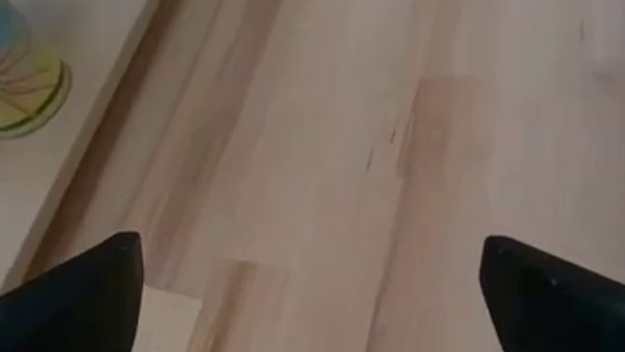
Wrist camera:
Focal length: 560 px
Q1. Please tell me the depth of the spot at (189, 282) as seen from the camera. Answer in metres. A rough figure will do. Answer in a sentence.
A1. Seen from the camera, the spot at (189, 282) lies at a depth of 0.31 metres.

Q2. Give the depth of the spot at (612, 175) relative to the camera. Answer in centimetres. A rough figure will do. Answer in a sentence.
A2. Seen from the camera, the spot at (612, 175) lies at a depth of 30 centimetres.

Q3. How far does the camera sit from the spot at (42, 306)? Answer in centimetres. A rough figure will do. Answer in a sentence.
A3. In camera coordinates, the spot at (42, 306) has a depth of 7 centimetres.

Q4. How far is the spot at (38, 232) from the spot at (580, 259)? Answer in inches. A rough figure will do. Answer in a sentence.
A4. distance from the spot at (38, 232) to the spot at (580, 259) is roughly 11 inches

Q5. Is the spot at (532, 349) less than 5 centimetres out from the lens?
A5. No.

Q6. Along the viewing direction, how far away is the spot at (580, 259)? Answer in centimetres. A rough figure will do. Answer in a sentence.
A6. Looking through the camera, the spot at (580, 259) is about 28 centimetres away.

